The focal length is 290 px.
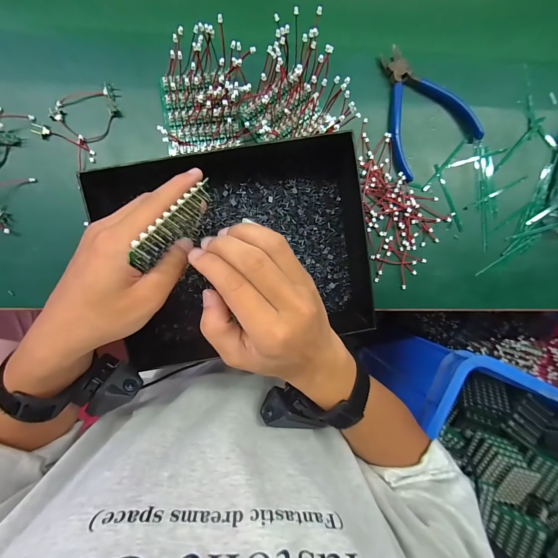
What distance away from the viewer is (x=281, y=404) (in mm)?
263

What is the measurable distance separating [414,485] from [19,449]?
1.138 feet

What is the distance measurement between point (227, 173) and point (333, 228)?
0.123m

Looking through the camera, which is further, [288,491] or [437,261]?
[437,261]

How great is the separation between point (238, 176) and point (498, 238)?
0.332m

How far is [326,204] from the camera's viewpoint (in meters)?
0.303

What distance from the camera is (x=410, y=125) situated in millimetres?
339

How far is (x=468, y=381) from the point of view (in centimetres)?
62.5

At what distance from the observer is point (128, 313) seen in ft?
0.645

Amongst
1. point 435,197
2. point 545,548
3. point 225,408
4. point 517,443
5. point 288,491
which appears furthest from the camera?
point 517,443

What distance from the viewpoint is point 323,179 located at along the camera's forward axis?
0.300m

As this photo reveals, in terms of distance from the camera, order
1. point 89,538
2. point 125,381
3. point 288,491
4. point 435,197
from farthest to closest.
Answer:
point 435,197 > point 125,381 > point 288,491 > point 89,538

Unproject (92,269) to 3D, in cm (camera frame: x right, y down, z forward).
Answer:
(-11.5, -0.6, 17.8)

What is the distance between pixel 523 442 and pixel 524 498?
106mm

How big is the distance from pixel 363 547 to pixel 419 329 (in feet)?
2.075

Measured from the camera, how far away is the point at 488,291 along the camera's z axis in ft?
1.240

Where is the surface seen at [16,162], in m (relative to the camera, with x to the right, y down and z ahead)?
(-0.290, -0.129, 0.319)

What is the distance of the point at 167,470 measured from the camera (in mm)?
201

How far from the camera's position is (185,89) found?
1.023ft

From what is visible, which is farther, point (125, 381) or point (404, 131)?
point (404, 131)

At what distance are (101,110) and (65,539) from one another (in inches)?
14.71

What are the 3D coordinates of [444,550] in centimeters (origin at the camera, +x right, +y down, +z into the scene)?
(11.9, 19.6, 20.9)
